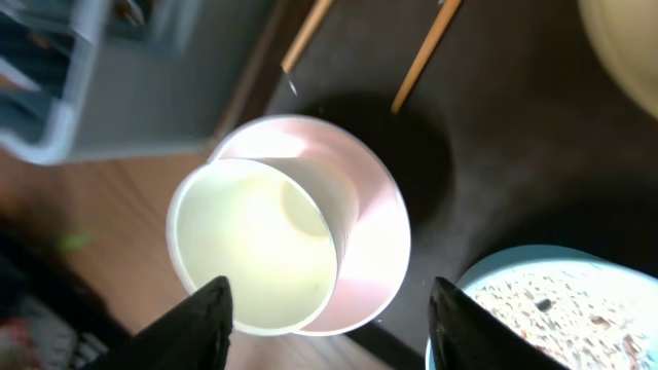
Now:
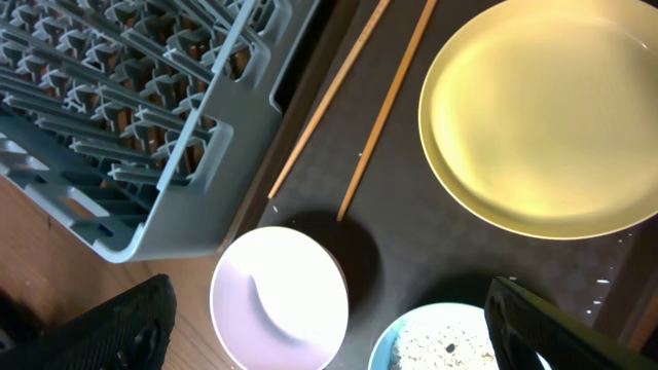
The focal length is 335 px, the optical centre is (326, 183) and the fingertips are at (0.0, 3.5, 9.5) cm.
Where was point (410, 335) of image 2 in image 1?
[487, 283]
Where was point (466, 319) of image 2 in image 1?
[573, 268]
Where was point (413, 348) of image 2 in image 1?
[486, 298]
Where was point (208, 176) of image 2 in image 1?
[180, 17]
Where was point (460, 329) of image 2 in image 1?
[562, 281]
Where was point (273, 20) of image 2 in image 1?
out of view
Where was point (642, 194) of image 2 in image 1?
out of view
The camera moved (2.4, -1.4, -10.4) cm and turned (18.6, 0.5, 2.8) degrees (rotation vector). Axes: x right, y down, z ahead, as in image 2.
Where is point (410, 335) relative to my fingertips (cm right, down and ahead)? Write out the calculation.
In image 1: (487, 283)
Lens distortion: small
Without the rotation = (487, 283) rotated by (-18.6, -0.5, -2.8) degrees = (518, 408)
Shift in x = 518 - 410 = 108 px
Pixels from centre = 518 - 326 = 192 px
Depth = (focal length · move right - pixels from centre · move ahead) / shift = (335 · 2.4 - 192 · (-10.4)) / 108 = (804 - (-1996.8)) / 108 = 2800.8 / 108 = 25.9 cm
Right of the camera ≈ 6.6 cm
Down from the camera ≈ 11.9 cm
From the fingertips = (right, down, depth) - fingertips = (6.6, 11.9, 25.9) - (0.0, 3.5, 9.5) = (6.6, 8.4, 16.4) cm
Would the fingertips close on that exact spot? no
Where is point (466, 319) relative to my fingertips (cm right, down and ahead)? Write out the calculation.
In image 1: (573, 268)
Lens distortion: small
Without the rotation = (573, 268) rotated by (-18.6, -0.5, -2.8) degrees = (611, 383)
Shift in x = 611 - 466 = 145 px
Pixels from centre = 611 - 326 = 285 px
Depth = (focal length · move right - pixels from centre · move ahead) / shift = (335 · 2.4 - 285 · (-10.4)) / 145 = (804 - (-2964)) / 145 = 3768 / 145 = 26.0 cm
Right of the camera = (x - centre x) · depth / focal length = (466 - 326) · 26.0 / 335 = 10.9 cm
Down from the camera = (y - centre y) · depth / focal length = (319 - 183) · 26.0 / 335 = 10.6 cm
From the fingertips = (right, down, depth) - fingertips = (10.9, 10.6, 26.0) - (0.0, 3.5, 9.5) = (10.9, 7.1, 16.5) cm
Would the fingertips close on that exact spot? no
